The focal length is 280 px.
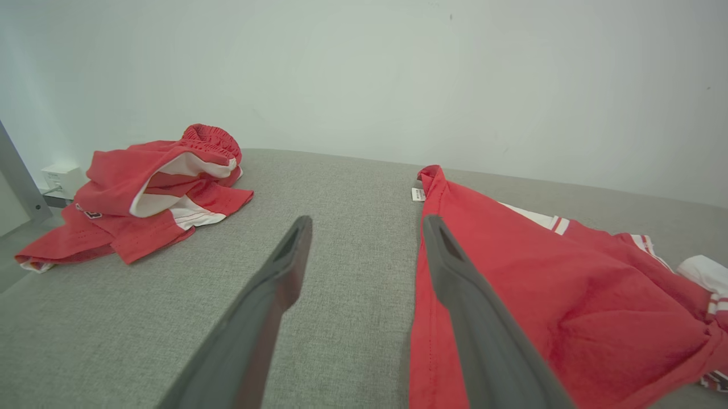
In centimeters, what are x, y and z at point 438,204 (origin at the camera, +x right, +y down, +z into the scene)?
(8.3, -1.3, 30.3)

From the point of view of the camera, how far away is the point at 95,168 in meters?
0.230

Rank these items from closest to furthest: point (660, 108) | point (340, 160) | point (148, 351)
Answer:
point (148, 351) < point (340, 160) < point (660, 108)

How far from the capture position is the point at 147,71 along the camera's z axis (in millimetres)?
595

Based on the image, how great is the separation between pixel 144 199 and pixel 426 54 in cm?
53.9

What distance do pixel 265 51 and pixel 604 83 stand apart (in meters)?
0.700

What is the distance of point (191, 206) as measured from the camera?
0.286 metres

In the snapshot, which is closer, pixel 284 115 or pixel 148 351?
pixel 148 351

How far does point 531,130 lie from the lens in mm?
593

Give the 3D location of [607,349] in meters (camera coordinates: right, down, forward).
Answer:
(0.168, 0.092, 0.181)

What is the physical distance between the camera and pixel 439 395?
0.168 meters

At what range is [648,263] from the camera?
9.93 inches

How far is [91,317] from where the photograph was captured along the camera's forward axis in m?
0.198

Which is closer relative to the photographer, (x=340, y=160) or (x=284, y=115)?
(x=340, y=160)

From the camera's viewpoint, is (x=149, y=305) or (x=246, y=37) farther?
(x=246, y=37)

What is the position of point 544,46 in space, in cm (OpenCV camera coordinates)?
(35.2, -33.0, 51.6)

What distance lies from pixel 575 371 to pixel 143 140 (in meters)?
0.909

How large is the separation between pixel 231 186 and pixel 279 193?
0.240ft

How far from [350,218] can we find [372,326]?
0.131 m

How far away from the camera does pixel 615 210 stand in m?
0.387

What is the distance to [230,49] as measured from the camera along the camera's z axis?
56.4cm

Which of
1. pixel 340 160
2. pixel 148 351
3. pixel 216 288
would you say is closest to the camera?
pixel 148 351

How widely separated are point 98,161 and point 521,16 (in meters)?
0.676
